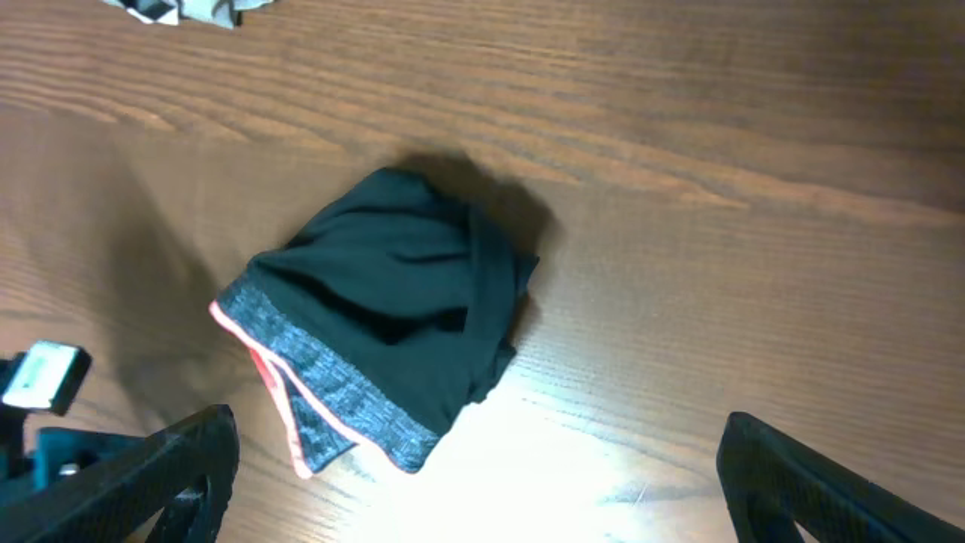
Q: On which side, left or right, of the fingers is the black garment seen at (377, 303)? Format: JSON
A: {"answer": "left"}
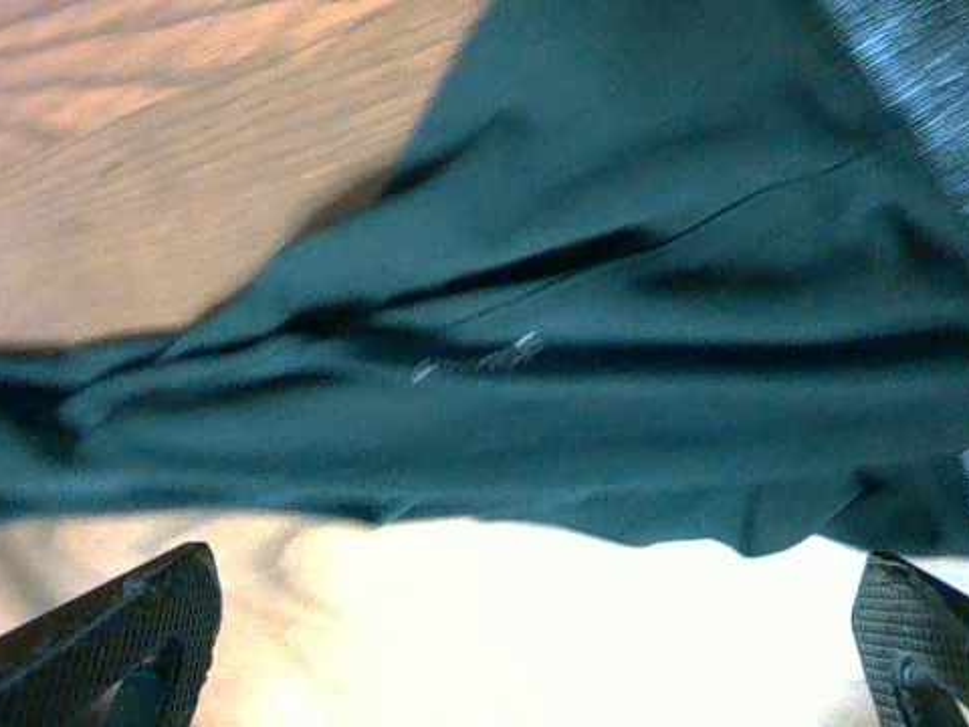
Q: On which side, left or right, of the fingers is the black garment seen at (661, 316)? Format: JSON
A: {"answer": "right"}
